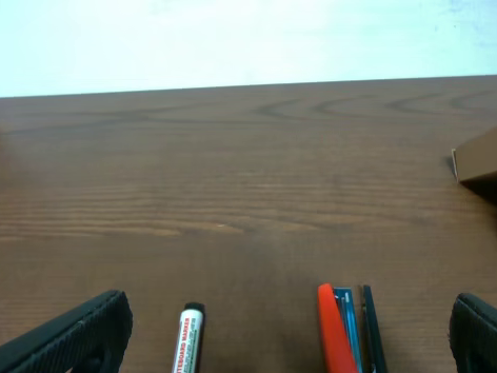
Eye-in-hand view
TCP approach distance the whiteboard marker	9 cm
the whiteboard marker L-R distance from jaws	left by 6 cm
